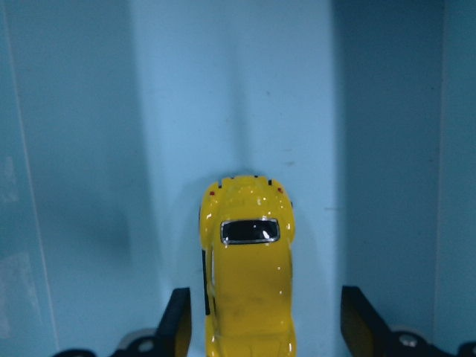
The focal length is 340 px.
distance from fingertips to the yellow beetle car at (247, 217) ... 44 millimetres.
